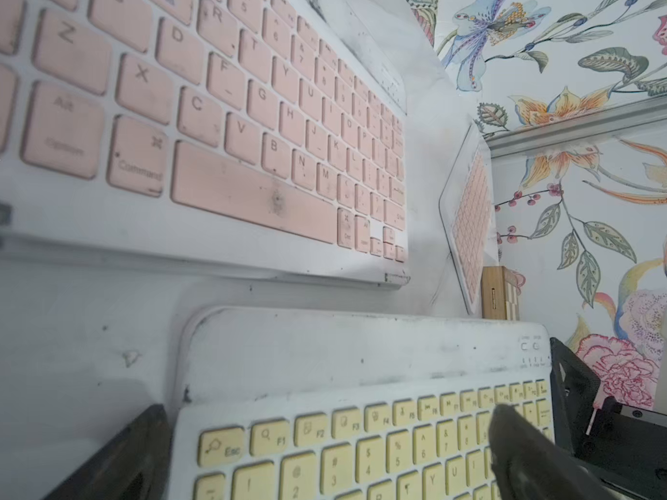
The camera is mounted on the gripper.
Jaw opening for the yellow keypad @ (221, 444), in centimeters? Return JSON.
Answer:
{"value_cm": 1.3}
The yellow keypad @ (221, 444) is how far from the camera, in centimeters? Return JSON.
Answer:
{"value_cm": 10.1}
